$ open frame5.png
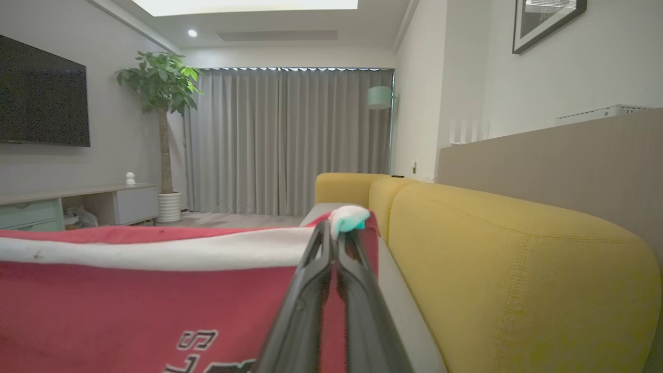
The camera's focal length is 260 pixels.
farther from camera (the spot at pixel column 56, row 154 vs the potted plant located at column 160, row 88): the potted plant located at column 160, row 88
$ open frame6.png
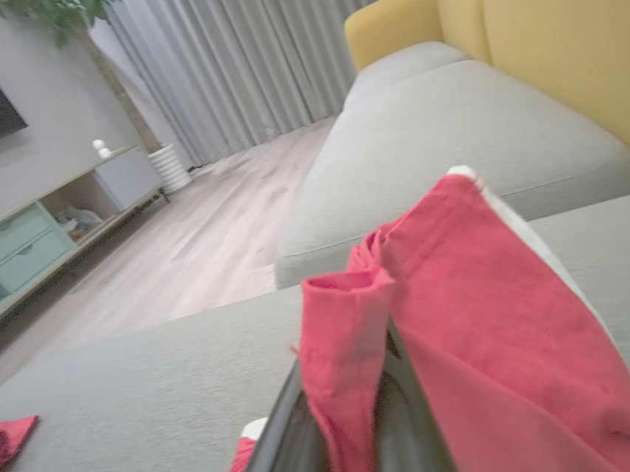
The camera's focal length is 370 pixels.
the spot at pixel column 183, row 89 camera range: 12.2 feet
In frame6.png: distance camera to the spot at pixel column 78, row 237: 8.0 feet
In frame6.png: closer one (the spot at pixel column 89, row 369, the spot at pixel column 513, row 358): the spot at pixel column 513, row 358
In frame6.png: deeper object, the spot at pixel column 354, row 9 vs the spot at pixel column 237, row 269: the spot at pixel column 354, row 9
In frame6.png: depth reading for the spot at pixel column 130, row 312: 5.0 feet
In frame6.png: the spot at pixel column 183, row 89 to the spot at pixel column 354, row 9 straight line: 5.7 feet
